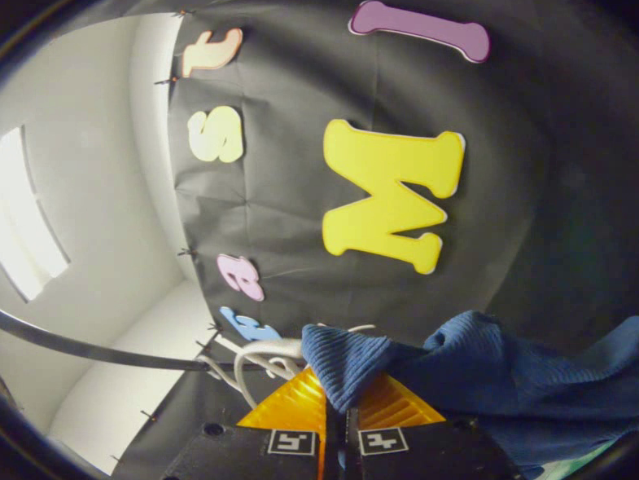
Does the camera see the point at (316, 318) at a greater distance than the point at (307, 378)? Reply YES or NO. YES
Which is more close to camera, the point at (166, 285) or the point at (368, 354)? the point at (368, 354)
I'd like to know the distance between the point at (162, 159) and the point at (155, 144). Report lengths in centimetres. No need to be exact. 16 centimetres
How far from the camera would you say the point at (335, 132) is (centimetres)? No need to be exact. 51 centimetres
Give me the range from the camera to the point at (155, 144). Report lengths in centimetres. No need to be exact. 152 centimetres
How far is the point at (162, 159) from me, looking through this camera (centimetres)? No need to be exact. 155 centimetres
